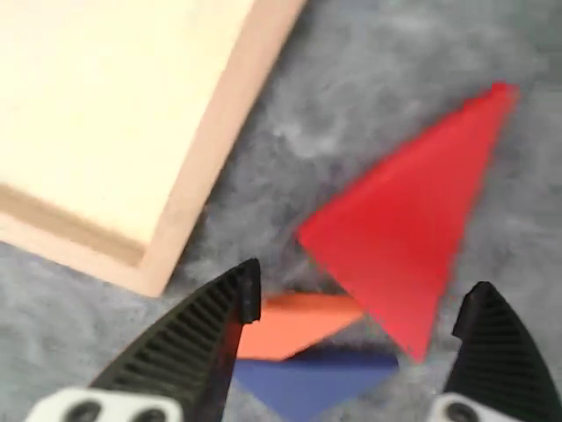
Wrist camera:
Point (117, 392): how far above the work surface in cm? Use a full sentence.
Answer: Point (117, 392) is 5.8 cm above the work surface.
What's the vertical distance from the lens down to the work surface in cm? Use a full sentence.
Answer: The camera is 10.8 cm above the work surface.
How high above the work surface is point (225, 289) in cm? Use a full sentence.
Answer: Point (225, 289) is 2.1 cm above the work surface.
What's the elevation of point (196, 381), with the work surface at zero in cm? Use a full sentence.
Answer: Relative to the work surface, the height of point (196, 381) is 5.3 cm.
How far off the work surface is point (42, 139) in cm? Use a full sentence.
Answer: Measured up from the work surface, point (42, 139) is at 0.0 cm.
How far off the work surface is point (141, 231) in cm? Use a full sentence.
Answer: Point (141, 231) is 0.0 cm above the work surface.
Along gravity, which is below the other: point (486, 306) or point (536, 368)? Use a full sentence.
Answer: The one that's lower is point (486, 306).
